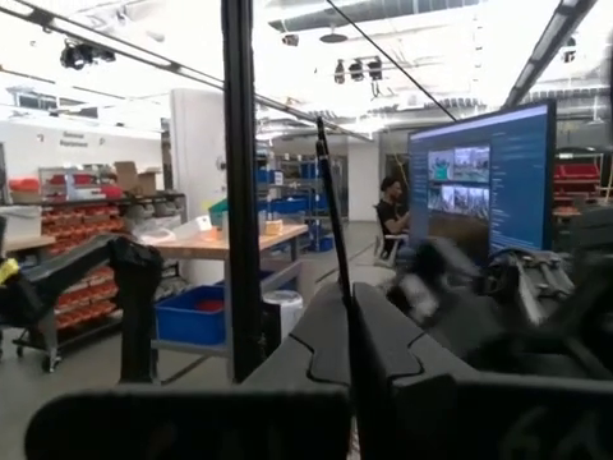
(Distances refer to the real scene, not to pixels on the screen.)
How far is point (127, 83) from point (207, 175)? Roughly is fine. 157 cm
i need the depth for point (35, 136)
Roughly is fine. 451 cm
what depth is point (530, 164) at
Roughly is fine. 87 cm
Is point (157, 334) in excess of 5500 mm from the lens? no
